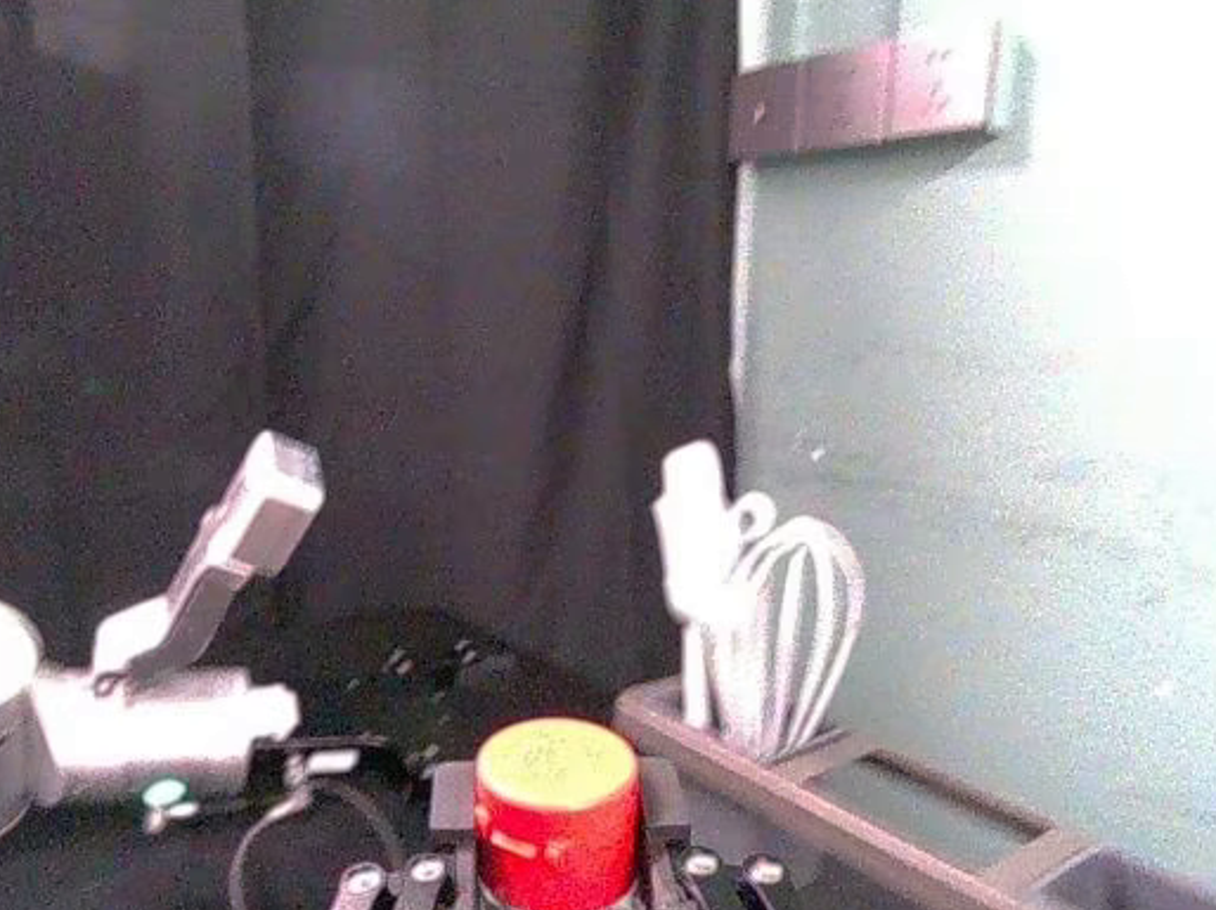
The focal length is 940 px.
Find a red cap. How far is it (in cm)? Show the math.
Pixel: (557, 781)
Opposite edges: (476, 819), (637, 819)
Apparent size = 637 - 476 = 161 px
Physical size: about 2.4 cm
Distance from the camera = focal length * physical size / apparent size = 940 * 2.4 / 161 = 14.0 cm
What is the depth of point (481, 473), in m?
0.931
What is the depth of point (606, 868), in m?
0.138
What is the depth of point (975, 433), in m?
0.800
